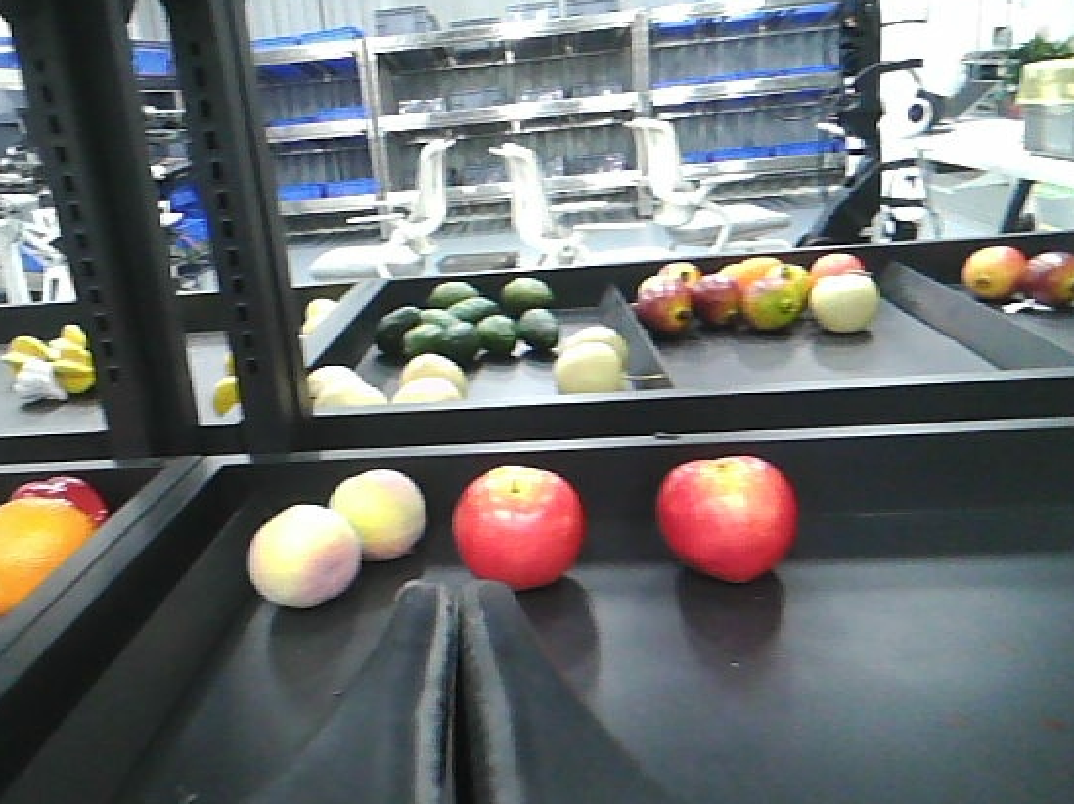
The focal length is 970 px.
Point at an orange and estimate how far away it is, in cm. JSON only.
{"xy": [30, 533], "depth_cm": 74.5}
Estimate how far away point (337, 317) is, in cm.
136.8
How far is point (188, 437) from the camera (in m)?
0.950
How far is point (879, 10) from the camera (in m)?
2.106
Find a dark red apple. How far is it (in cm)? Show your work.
Position in the image: (1051, 278)
Edges: (1041, 303), (1065, 254)
Size in pixels = sqrt((1065 - 1041)^2 + (303 - 254)^2) = 55 px
Real size: about 7.2 cm
Depth = focal length * real size / size in pixels = 970 * 7.2 / 55 = 127.0 cm
